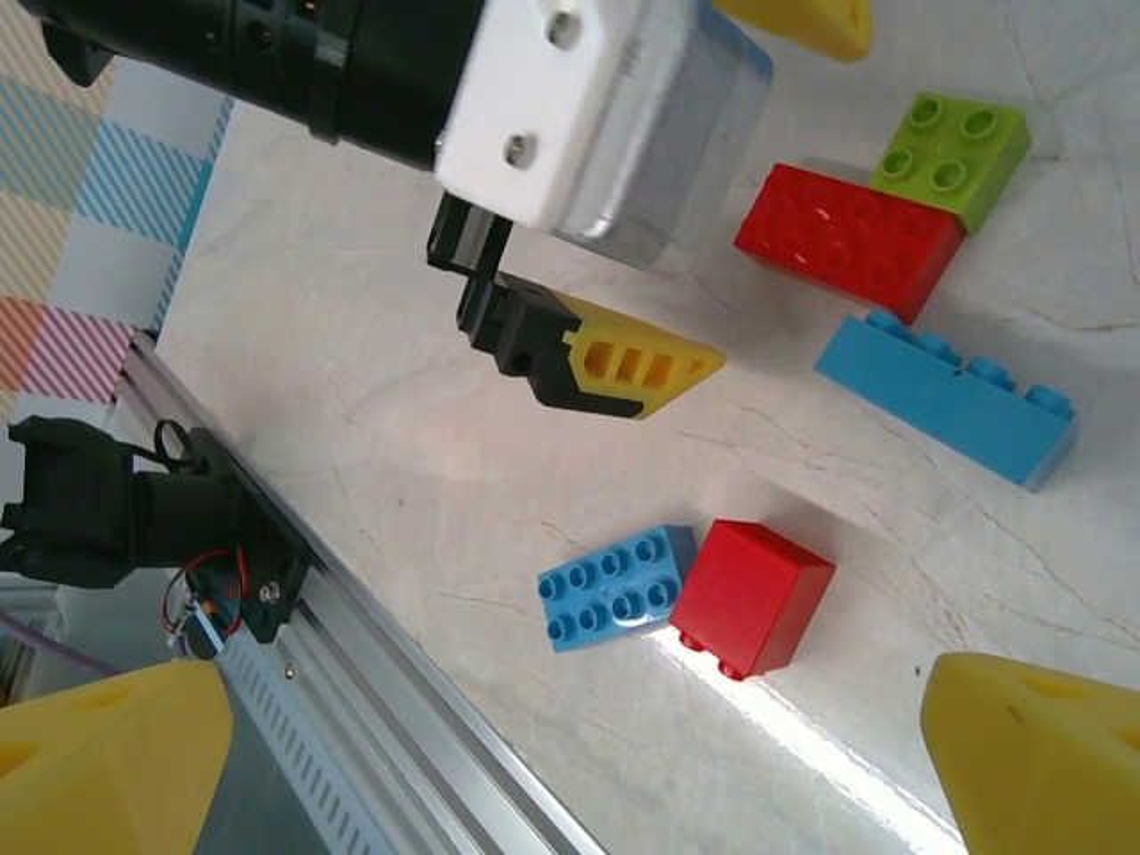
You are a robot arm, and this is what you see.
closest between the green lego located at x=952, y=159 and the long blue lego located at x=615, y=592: The green lego.
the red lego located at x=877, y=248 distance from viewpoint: 8 inches.
